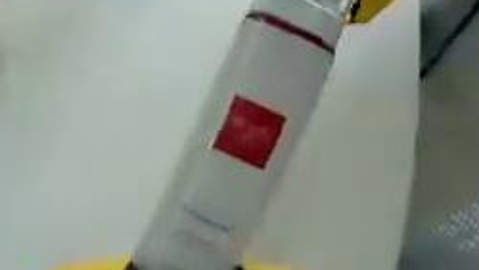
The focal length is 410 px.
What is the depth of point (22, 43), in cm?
18.6
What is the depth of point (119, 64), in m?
0.184
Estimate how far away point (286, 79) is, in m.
0.104
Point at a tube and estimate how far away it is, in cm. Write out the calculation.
Position in the image: (273, 75)
Edges: (213, 83), (305, 125)
Apparent size = sqrt((305 - 213)^2 + (125 - 83)^2) = 101 px
Physical size ≈ 2.8 cm
Depth = focal length * physical size / apparent size = 410 * 2.8 / 101 = 11.4 cm
